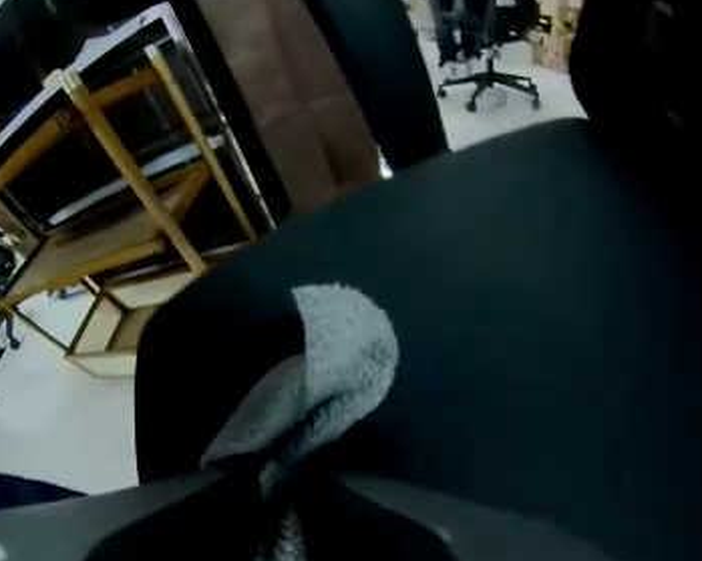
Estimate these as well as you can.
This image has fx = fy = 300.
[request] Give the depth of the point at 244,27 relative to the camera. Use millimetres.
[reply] About 487 millimetres from the camera.
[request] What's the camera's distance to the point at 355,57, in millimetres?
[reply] 185 millimetres from the camera.
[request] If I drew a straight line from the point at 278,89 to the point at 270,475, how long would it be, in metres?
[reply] Around 0.708 metres.
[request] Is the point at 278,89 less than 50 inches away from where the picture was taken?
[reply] yes
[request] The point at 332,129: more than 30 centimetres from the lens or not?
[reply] yes
